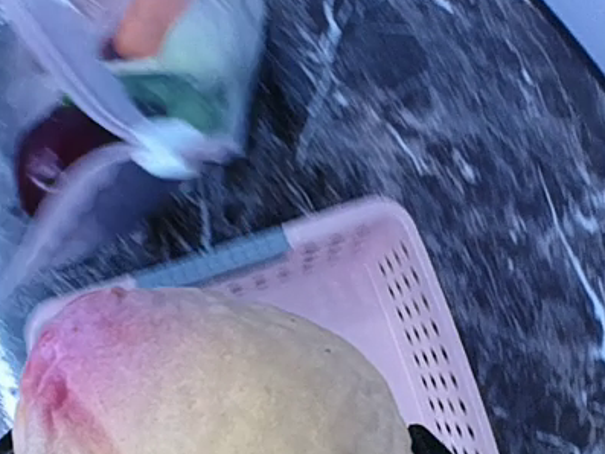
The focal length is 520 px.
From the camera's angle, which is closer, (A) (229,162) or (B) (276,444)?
(B) (276,444)

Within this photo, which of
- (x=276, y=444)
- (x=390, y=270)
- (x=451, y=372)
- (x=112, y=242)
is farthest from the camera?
(x=112, y=242)

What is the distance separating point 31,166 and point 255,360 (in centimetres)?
18.6

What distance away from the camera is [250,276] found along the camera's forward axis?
11.44 inches

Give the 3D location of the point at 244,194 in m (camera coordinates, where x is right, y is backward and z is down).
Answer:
(-0.040, -0.356, -0.022)

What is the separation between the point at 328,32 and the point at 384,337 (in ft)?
0.779

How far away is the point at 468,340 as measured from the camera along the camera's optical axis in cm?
33.8

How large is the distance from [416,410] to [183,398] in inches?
11.03

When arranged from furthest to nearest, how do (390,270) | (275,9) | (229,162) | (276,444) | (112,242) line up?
(275,9), (229,162), (112,242), (390,270), (276,444)

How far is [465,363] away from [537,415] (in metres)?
0.129

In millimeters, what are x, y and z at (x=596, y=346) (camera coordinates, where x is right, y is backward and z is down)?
(219, -341, 89)

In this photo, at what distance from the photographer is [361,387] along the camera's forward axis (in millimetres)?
82

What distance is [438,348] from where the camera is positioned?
0.269m

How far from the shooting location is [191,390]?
71 mm

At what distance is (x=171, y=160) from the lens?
0.127m

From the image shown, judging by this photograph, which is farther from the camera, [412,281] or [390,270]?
[390,270]

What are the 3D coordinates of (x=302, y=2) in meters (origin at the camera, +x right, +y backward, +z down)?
(0.004, -0.407, -0.186)

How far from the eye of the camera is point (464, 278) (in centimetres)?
35.0

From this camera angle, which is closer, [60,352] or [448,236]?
[60,352]

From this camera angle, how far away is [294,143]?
369mm

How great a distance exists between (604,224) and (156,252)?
0.339 m

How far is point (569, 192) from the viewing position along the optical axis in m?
0.374

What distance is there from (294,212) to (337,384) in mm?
278
